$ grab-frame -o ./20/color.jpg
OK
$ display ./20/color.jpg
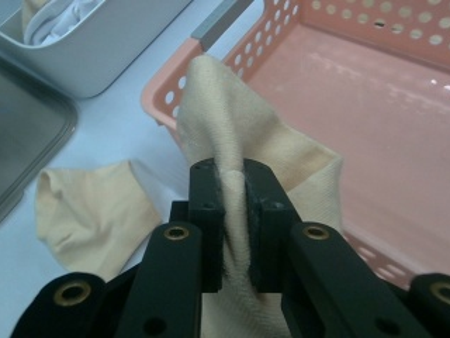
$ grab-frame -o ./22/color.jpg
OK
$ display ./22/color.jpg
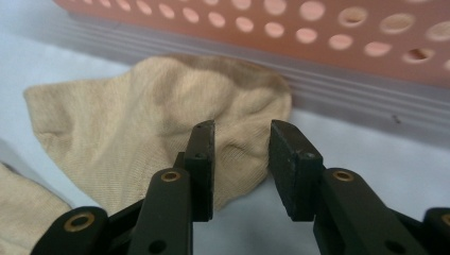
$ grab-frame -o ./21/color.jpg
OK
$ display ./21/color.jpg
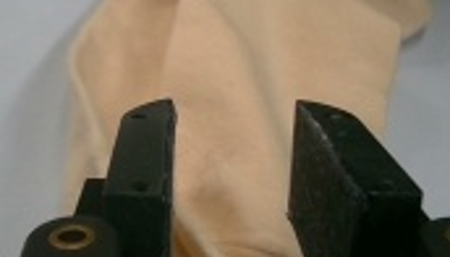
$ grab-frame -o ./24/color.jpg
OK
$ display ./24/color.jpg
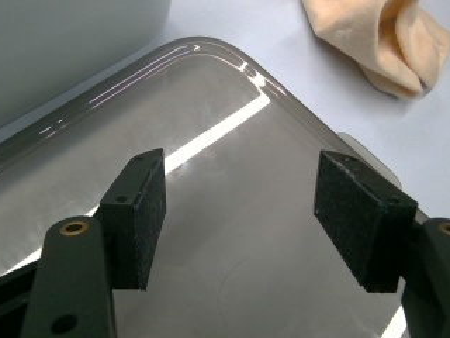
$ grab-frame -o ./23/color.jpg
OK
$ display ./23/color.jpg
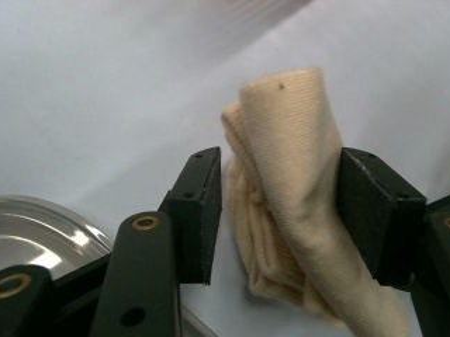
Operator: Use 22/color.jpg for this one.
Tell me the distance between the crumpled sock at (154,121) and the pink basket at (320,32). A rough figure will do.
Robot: The distance is about 87 mm.
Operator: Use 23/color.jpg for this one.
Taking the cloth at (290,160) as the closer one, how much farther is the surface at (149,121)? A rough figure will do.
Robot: Approximately 43 mm.
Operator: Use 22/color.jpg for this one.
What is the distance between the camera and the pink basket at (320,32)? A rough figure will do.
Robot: That's 102 mm.
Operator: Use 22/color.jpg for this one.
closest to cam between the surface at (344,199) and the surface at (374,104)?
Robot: It's the surface at (344,199).
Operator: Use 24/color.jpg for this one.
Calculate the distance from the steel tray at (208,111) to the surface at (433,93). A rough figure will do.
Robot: About 146 mm apart.
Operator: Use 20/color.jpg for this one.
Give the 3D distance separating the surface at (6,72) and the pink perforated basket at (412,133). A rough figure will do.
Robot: The distance is about 434 mm.
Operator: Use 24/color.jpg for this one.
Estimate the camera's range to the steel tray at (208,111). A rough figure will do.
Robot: Depth: 154 mm.
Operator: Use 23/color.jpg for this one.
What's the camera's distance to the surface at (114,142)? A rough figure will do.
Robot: Somewhere near 117 mm.
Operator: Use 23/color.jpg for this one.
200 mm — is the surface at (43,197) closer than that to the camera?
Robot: yes
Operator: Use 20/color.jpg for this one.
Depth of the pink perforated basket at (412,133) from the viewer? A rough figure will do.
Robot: The camera is 250 mm from the pink perforated basket at (412,133).
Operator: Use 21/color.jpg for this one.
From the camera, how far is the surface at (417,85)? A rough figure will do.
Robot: Maybe 208 mm.
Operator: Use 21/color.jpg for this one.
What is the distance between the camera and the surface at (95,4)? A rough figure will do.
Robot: Roughly 182 mm.
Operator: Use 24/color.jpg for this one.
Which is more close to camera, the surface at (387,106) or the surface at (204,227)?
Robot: The surface at (204,227) is closest.
